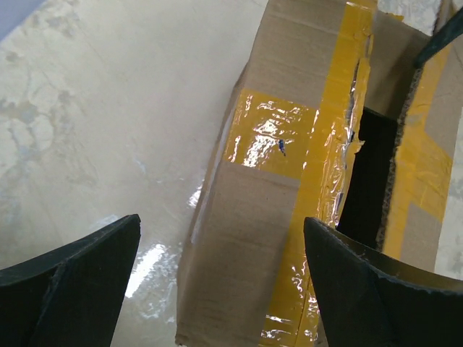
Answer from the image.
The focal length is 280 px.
from the fingertips, is the box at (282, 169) under 12cm away
Reply YES or NO. YES.
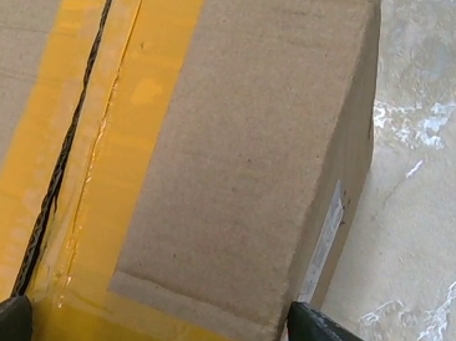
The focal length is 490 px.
from the fingertips, is the box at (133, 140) under 10cm away
Reply YES or NO. YES.
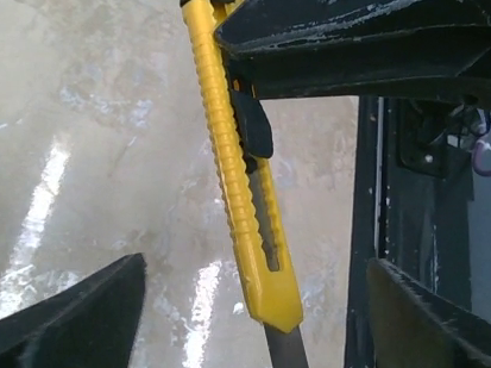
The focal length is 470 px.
from the fingertips, is the yellow-and-black cutter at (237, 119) under 11cm away
Reply YES or NO. YES.
